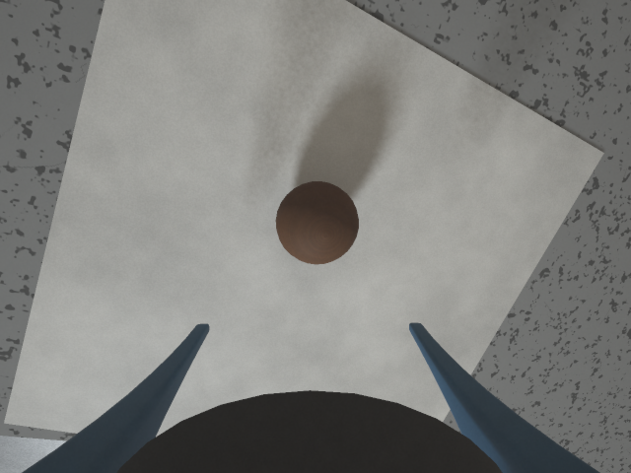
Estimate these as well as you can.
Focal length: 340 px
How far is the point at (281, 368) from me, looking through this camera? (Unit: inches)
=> 8.2 in from the camera.
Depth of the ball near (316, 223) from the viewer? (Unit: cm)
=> Close to 14.2 cm.
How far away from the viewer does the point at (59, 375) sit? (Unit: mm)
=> Around 182 mm.
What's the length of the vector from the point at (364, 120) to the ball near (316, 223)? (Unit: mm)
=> I'd say 65 mm.
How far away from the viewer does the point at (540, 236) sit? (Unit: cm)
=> It's roughly 21.3 cm from the lens.
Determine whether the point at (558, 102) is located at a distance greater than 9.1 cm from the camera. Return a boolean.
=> True
